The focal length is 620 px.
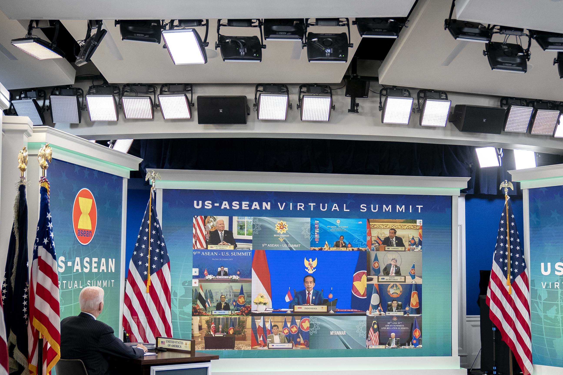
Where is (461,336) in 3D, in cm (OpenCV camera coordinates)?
(308, 255, 1028)

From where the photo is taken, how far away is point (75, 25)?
649 cm

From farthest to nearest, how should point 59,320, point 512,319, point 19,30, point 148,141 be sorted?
1. point 148,141
2. point 512,319
3. point 19,30
4. point 59,320

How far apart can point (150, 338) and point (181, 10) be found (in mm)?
4080

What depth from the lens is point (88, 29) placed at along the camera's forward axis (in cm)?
616

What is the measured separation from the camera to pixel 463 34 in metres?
5.78

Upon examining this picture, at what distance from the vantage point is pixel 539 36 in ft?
19.1

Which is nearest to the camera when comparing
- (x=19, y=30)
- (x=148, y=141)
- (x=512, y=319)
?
(x=19, y=30)

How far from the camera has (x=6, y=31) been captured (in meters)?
6.69

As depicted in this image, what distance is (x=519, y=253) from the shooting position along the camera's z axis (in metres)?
8.33

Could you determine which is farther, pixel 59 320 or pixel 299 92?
pixel 299 92

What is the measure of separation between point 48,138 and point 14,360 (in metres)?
2.87

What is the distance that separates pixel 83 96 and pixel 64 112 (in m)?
0.34

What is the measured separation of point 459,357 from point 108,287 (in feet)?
18.2

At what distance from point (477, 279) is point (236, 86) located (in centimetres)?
554

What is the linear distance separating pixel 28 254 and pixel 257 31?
10.6 feet

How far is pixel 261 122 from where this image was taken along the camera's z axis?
8.47m

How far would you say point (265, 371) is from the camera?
913 cm

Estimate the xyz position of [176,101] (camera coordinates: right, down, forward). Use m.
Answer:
(-1.37, -1.12, 8.27)

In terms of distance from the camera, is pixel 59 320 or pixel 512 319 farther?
pixel 512 319

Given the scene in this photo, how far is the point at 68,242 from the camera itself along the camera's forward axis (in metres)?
6.96

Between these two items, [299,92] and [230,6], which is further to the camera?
[299,92]

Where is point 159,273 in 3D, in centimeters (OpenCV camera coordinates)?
(-147, 104, 758)
